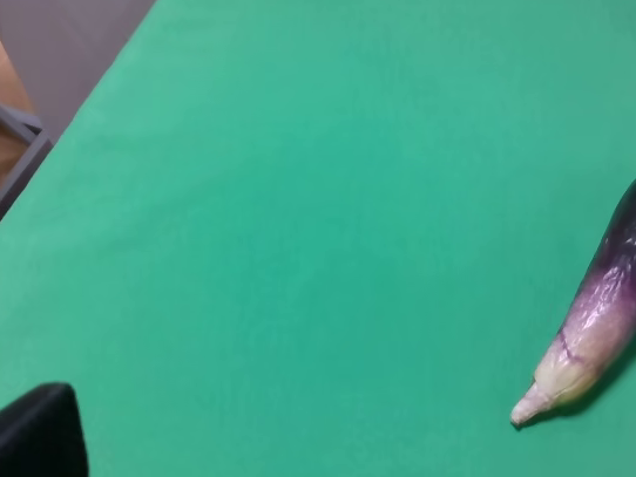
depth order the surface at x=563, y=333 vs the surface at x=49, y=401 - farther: surface at x=563, y=333
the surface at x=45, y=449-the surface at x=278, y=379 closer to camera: surface at x=45, y=449
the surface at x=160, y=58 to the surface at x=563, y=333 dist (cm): 29.8
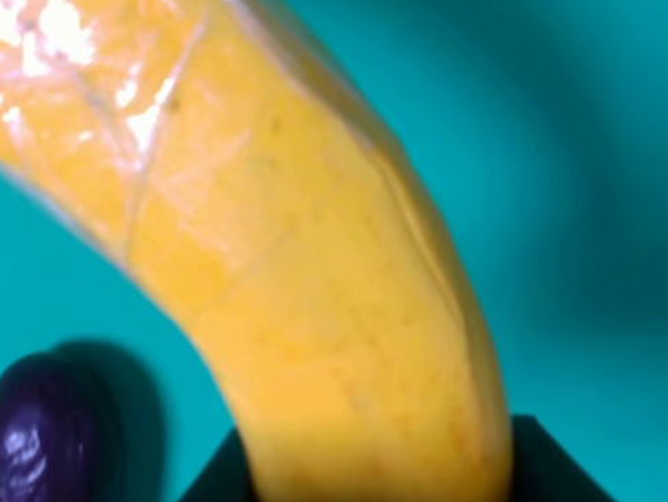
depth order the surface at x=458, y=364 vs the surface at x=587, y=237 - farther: surface at x=587, y=237
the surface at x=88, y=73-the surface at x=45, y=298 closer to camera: surface at x=88, y=73
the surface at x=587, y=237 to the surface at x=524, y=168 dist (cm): 3.0
